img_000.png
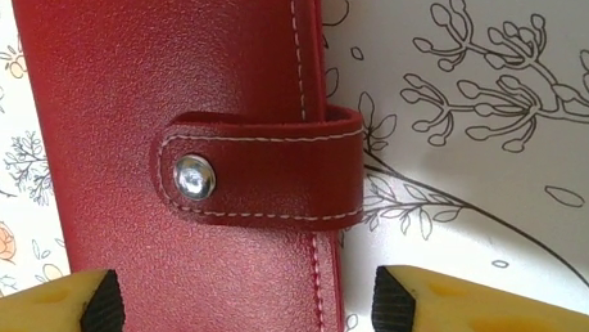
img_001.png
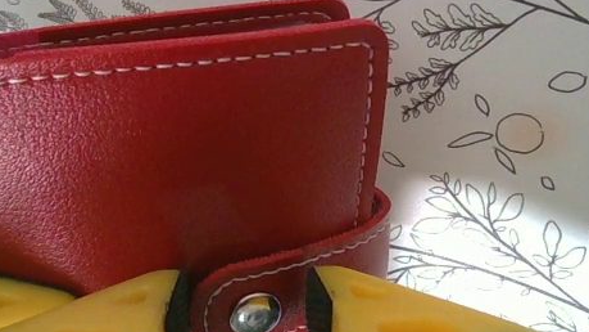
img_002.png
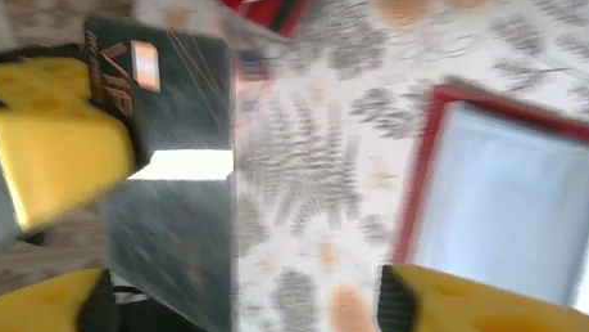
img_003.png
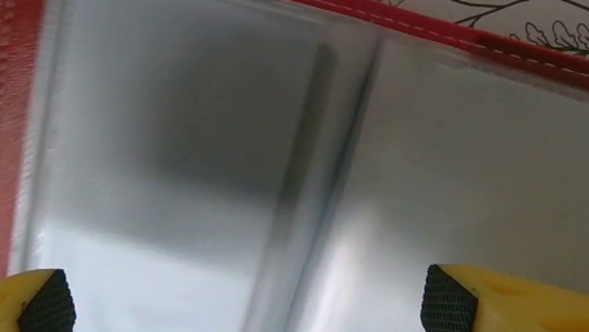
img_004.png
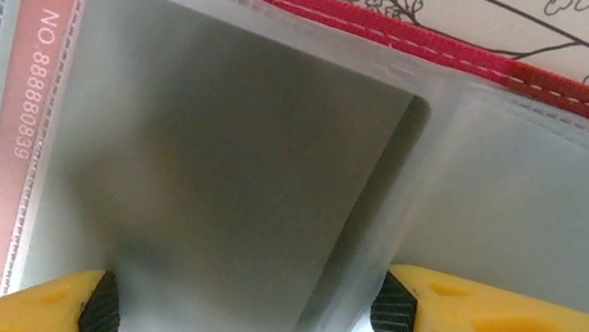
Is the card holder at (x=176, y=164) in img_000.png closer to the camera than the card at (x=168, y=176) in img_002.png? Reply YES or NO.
YES
